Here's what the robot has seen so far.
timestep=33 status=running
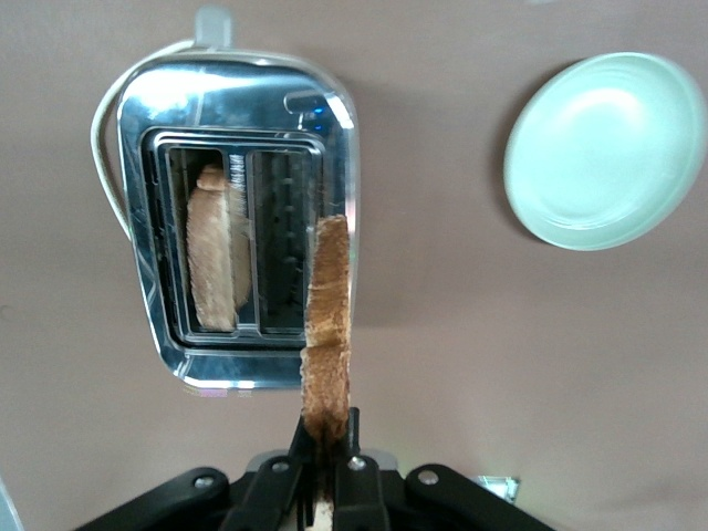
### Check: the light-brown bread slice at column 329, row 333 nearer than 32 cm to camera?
yes

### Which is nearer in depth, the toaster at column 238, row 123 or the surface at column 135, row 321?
the toaster at column 238, row 123

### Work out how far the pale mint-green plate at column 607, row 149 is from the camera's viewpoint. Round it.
45 cm

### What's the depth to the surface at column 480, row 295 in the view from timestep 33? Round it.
52 cm

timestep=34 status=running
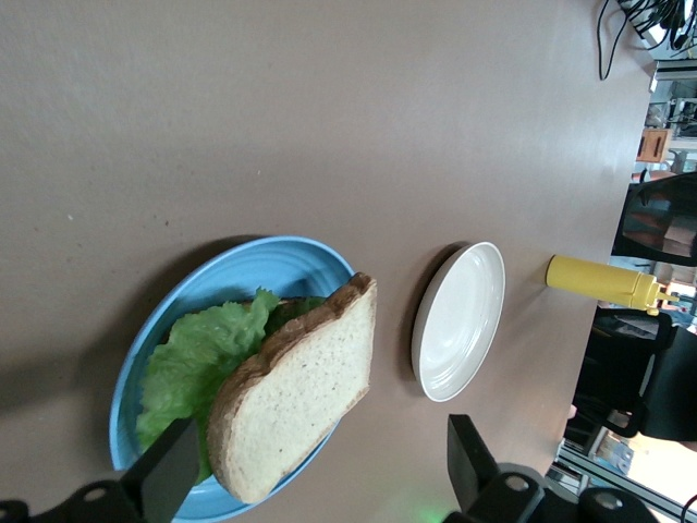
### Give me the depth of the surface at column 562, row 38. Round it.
59 cm

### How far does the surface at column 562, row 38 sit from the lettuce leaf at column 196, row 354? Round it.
64 cm

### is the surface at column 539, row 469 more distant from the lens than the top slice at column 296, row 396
yes

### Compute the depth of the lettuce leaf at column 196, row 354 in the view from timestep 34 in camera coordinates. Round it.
23 cm

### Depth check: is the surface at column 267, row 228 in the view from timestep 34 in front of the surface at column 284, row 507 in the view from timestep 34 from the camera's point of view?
yes

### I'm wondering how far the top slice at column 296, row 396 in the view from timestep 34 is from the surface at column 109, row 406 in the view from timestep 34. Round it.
11 cm

